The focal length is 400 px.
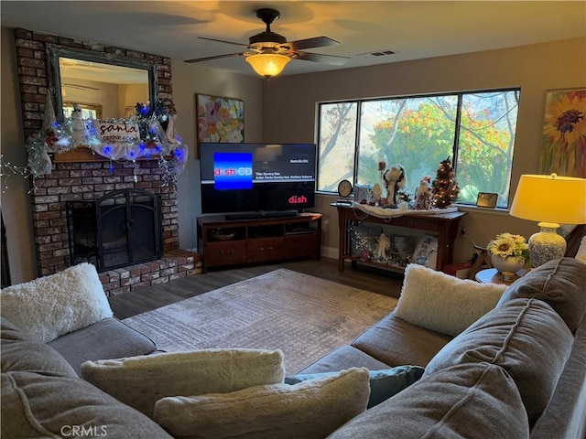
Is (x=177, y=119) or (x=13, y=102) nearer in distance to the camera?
(x=13, y=102)

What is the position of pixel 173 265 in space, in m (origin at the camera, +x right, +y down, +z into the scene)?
(-1.33, 0.51, 4.43)

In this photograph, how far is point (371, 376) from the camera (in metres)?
1.36

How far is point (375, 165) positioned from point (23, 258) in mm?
3918

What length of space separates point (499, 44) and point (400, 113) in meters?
1.27

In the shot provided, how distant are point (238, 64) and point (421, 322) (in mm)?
3810

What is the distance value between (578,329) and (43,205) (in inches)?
161

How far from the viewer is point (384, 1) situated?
8.57 ft

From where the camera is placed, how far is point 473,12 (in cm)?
281

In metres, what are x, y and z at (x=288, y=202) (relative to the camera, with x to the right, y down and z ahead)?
(-0.05, -0.22, 5.18)

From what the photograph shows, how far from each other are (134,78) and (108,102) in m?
0.42

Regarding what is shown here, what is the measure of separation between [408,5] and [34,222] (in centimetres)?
365

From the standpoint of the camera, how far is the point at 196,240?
207 inches

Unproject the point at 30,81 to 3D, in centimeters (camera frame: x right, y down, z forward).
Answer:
(-233, -122, 354)

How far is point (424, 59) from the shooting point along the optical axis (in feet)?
14.2

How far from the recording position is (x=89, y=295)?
215 centimetres

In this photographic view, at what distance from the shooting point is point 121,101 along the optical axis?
4.17 m

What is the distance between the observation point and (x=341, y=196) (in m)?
5.07

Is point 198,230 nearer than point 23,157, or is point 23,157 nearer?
point 23,157

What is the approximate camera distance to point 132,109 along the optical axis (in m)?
4.23

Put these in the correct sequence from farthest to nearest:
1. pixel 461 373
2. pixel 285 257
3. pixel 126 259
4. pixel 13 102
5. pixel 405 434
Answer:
pixel 285 257, pixel 126 259, pixel 13 102, pixel 461 373, pixel 405 434

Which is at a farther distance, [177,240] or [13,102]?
[177,240]

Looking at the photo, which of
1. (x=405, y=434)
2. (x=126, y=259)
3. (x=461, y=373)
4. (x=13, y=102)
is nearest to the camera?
(x=405, y=434)
